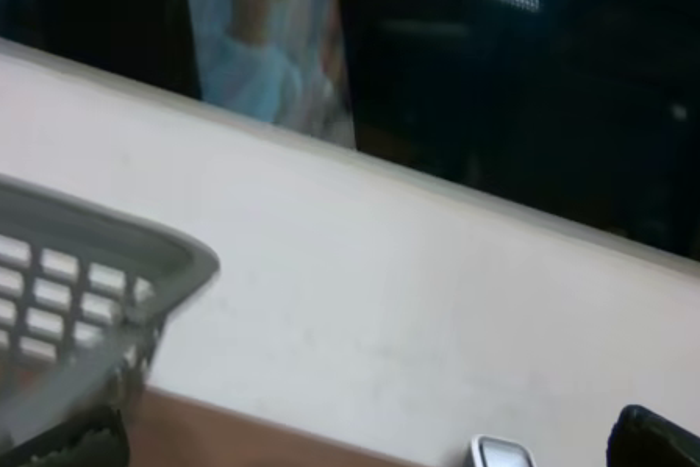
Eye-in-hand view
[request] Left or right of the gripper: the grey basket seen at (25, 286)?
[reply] Left, I think.
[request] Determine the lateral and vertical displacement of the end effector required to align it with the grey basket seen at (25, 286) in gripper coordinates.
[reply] Go 24.2 cm left and 10.7 cm down.
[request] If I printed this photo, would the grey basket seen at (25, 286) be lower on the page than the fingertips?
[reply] No.
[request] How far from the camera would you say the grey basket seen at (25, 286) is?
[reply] Depth: 35.9 cm.
